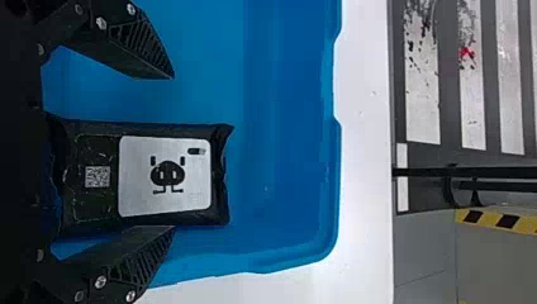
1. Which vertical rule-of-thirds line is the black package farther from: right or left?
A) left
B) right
B
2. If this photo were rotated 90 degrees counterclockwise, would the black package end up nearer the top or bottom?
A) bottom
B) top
A
